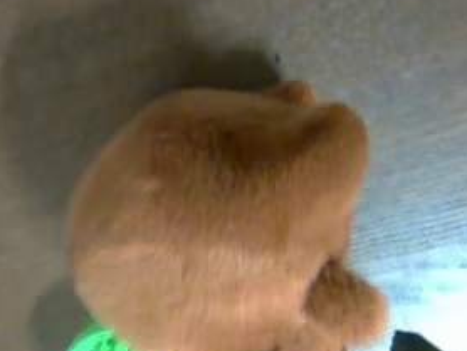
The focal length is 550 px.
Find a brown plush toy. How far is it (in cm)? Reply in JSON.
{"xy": [217, 193], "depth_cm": 14.8}
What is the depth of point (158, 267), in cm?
15.5
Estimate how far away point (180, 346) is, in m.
0.166
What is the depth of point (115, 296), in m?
0.163
